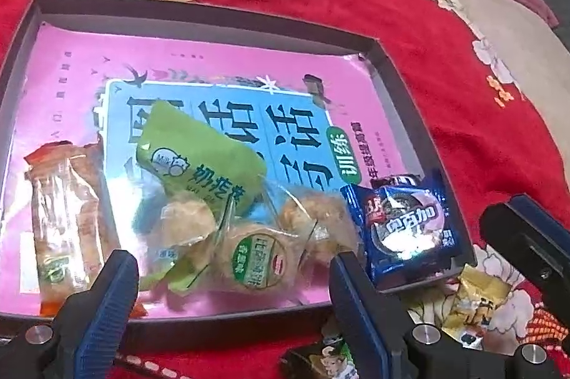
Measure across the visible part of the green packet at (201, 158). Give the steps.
Actual size ~ 3.6 cm
Edge pixels: (183, 191), (217, 130)
Apparent size = sqrt((217 - 183)**2 + (191 - 130)**2) = 70 px
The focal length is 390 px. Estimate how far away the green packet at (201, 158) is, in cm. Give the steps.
Depth = focal length * actual size / apparent size = 390 * 3.6 / 70 = 20.1 cm
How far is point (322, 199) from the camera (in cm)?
21.0
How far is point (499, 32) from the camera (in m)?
0.648
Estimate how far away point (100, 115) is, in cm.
23.9
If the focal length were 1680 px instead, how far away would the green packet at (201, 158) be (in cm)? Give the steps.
Depth = focal length * actual size / apparent size = 1680 * 3.6 / 70 = 86.4 cm
